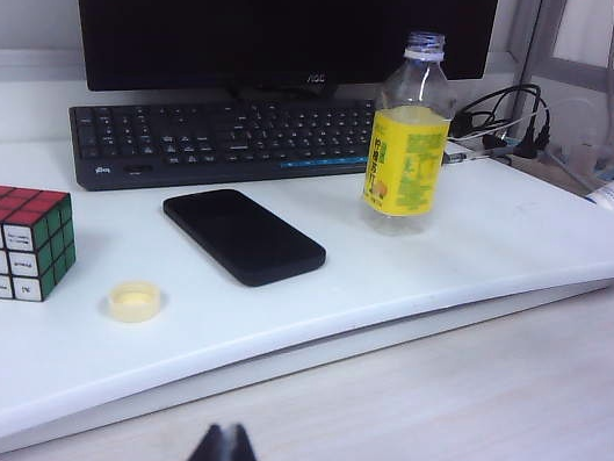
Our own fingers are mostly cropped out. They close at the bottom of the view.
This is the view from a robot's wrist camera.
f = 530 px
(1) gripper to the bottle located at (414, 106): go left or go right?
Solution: right
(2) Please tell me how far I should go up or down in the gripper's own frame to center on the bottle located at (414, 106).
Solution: down by 1.6 inches
